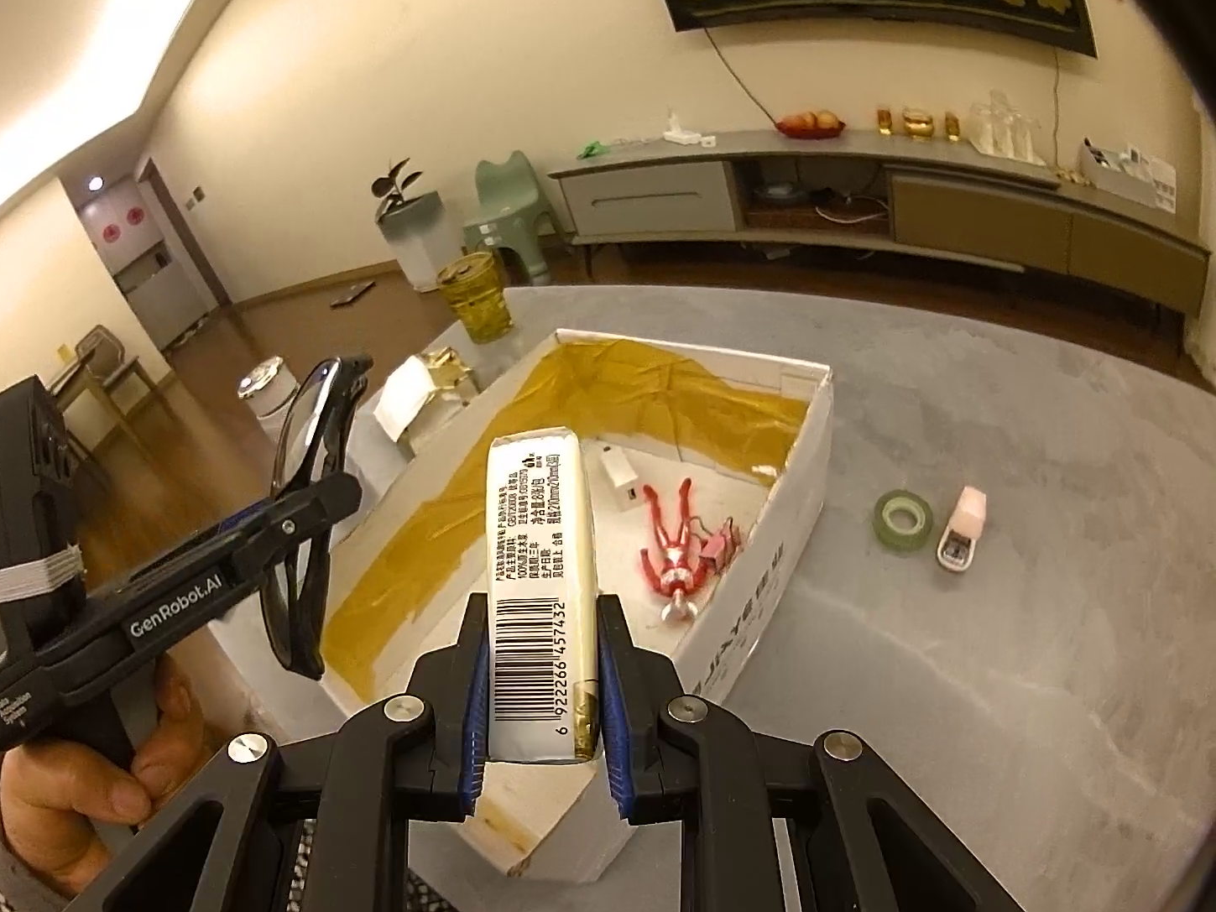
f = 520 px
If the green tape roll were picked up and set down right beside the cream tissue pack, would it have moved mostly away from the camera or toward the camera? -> toward the camera
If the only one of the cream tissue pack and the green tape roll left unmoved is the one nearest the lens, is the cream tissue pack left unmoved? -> yes
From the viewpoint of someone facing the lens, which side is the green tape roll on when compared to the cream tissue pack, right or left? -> left
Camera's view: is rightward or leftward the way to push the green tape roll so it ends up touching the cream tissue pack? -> leftward
